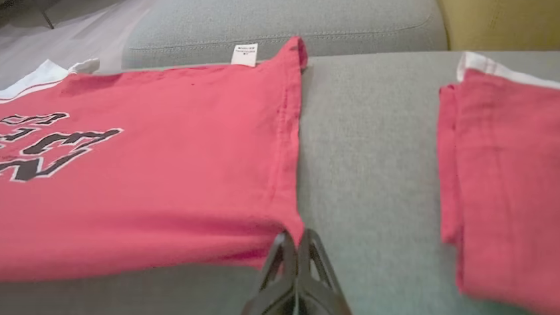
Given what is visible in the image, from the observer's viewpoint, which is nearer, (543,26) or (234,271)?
(234,271)

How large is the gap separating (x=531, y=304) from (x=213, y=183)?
0.521 feet

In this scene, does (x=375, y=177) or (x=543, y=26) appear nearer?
(x=375, y=177)

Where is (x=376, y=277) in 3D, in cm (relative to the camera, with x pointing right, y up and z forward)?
(4.9, -6.2, 16.3)

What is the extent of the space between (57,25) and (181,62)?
71.75 inches

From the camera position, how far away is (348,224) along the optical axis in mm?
188

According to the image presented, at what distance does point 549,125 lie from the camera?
0.162m

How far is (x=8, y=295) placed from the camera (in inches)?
7.60

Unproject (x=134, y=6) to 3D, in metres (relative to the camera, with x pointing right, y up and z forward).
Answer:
(-0.810, 0.841, 1.917)

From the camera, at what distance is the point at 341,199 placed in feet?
0.659

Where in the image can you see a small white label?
(245,55)

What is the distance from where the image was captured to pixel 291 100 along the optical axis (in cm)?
26.0

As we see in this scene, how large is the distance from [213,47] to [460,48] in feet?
1.185

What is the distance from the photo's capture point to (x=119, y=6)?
6.474 feet

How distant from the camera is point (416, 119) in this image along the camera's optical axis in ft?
0.811

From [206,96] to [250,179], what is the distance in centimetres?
11.7

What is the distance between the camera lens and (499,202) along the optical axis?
0.443ft

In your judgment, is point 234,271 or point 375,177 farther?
point 375,177
